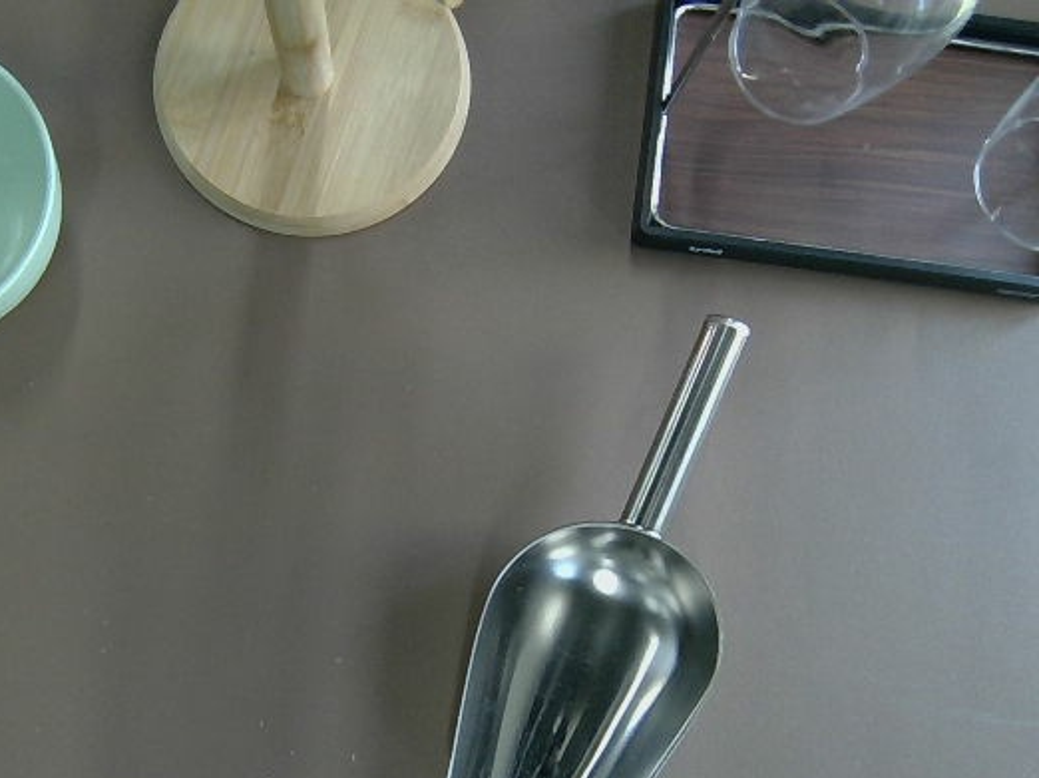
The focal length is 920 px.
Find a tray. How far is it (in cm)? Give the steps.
Position in the image: (864, 194)
Endpoints: (645, 117), (975, 153)
Size in the image = sqrt((975 - 645)^2 + (153 - 117)^2) = 332 px
True size: about 16.1 cm
Depth = focal length * true size / size in the image = 920 * 16.1 / 332 = 44.6 cm
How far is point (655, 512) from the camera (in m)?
0.384
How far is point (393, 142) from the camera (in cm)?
42.9
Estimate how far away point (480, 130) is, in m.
0.442
